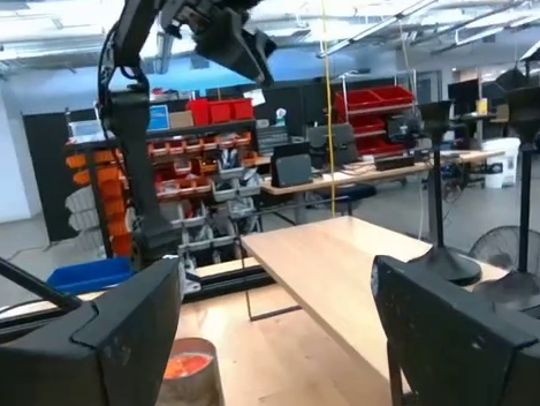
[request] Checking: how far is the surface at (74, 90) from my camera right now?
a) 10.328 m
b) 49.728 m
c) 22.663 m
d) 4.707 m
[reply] d)
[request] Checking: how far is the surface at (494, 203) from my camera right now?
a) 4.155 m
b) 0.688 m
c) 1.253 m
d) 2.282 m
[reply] a)
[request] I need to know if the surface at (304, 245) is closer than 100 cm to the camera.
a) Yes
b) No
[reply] a)
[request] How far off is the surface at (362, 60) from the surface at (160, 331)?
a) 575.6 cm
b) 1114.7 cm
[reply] a)
